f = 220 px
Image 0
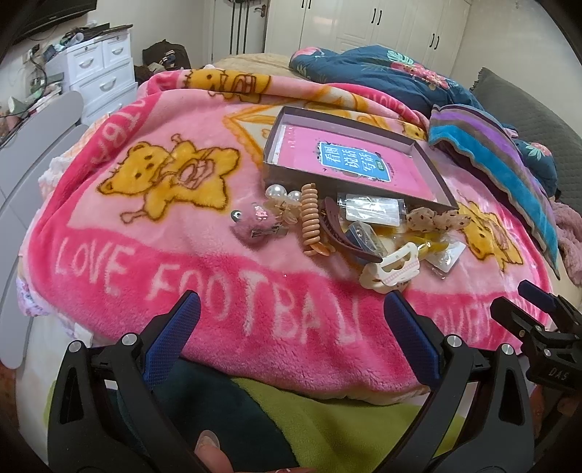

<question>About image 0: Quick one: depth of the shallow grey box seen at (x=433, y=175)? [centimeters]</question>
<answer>36 centimeters.</answer>
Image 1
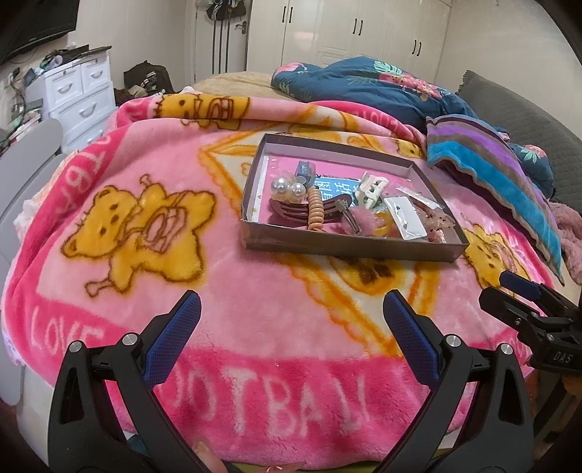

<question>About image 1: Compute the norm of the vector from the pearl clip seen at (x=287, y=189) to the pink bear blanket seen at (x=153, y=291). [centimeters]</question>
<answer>19 centimeters.</answer>
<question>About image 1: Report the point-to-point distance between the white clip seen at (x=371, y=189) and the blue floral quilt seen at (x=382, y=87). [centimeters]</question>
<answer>49 centimeters.</answer>
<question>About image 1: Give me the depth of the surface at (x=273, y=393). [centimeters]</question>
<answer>14 centimeters.</answer>
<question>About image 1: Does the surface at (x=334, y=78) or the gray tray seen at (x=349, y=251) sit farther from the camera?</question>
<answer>The surface at (x=334, y=78).</answer>
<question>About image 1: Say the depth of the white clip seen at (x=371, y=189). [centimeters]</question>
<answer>31 centimeters.</answer>
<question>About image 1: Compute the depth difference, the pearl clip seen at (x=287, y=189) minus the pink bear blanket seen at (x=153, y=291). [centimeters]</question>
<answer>10 centimeters.</answer>
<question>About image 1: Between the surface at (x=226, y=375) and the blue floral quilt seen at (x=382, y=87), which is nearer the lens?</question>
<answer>The surface at (x=226, y=375).</answer>
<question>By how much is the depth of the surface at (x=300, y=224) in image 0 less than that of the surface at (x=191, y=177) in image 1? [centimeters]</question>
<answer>5 centimeters.</answer>
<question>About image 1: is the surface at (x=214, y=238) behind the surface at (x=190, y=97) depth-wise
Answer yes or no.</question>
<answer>No.</answer>
